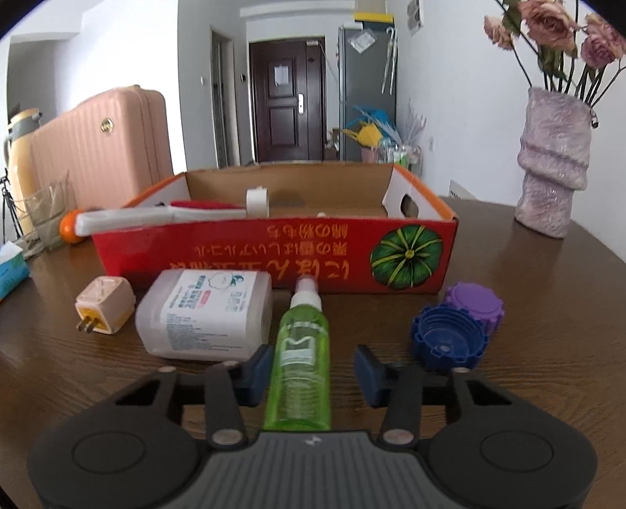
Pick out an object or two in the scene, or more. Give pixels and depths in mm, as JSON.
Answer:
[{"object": "green bottle", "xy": [299, 352], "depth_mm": 141}, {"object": "red box", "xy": [273, 250], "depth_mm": 222}]

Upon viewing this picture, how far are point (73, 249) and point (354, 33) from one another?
295.7 cm

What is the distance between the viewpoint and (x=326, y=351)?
151 mm

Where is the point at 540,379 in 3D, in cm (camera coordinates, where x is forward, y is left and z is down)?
(15.6, -16.5, 7.0)

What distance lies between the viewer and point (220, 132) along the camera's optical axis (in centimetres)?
317.2

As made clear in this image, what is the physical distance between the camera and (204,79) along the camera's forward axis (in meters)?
2.446

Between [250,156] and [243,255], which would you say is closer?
[243,255]

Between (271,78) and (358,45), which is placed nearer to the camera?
(358,45)

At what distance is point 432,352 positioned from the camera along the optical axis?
0.163 metres

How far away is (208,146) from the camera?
9.455 ft

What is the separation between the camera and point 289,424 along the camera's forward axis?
106 millimetres

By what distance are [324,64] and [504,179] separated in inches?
159.25

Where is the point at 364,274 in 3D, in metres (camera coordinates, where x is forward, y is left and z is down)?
(0.233, -0.040, -0.007)

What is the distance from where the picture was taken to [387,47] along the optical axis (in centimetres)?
205.3

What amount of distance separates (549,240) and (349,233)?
1.268ft

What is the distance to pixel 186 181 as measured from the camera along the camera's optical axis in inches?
16.06

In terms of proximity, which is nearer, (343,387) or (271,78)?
(343,387)

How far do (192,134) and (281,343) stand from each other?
300.7 cm
